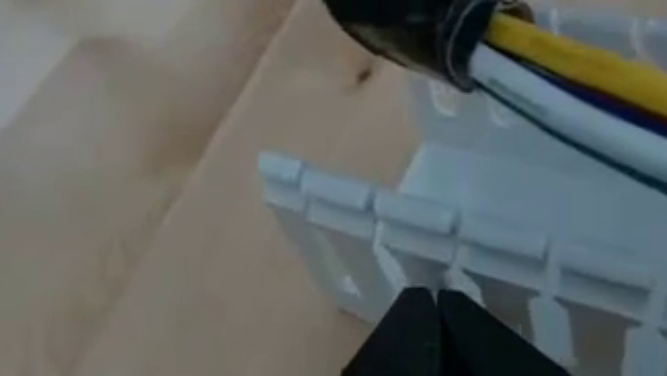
<question>Estimate how far from the lens point [302, 309] is. Roughly is fine.</question>
<answer>The range from the camera to point [302, 309] is 156 mm.</answer>
<question>Which would the camera see as farther away: point [388, 148] or point [585, 257]?</question>
<answer>Of point [388, 148] and point [585, 257], the one farther from the camera is point [388, 148].</answer>
<question>Who is nearer to the camera, point [575, 294] or point [370, 91]?</question>
<answer>Weighing point [575, 294] against point [370, 91] for camera distance, the nearer is point [575, 294].</answer>
<question>What is the depth separation between point [631, 364] and point [302, 93], the farther of the two? Roughly is fine.</question>
<answer>From the viewpoint, point [302, 93] is farther than point [631, 364] by approximately 100 mm.</answer>
<question>How far is point [575, 294] from point [302, 309]? Roughly is fine.</question>
<answer>The distance from point [575, 294] to point [302, 309] is 72 mm.</answer>
